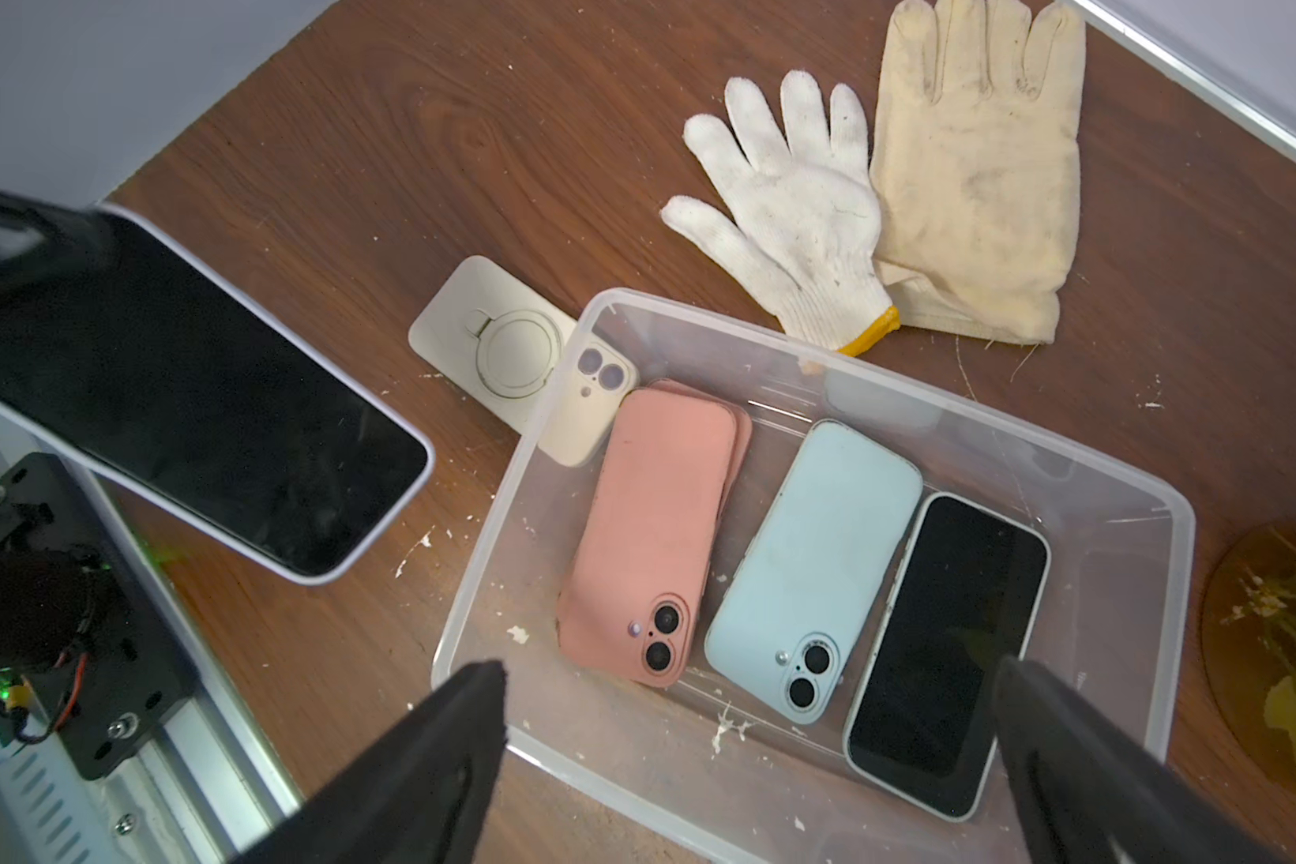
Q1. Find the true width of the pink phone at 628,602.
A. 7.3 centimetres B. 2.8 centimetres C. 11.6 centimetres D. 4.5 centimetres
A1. A

